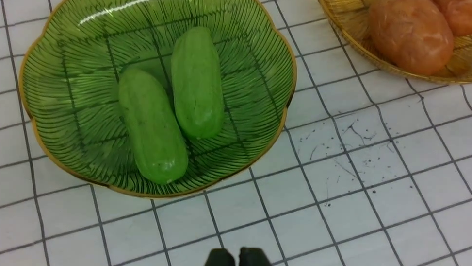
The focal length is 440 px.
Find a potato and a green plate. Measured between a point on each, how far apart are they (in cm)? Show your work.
Potato: pixel (412, 38), depth ≈ 41.6 cm
Green plate: pixel (112, 30), depth ≈ 45.6 cm
Gap in the image plane ≈ 29.5 cm
Depth gap = 45.6 - 41.6 = 4.0 cm
Distance = √(gap in the image plane² + depth gap²) = √(29.5² + 4.0²) = 29.8 cm
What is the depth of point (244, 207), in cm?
39.5
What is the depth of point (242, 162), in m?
0.388
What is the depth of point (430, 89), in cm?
45.0
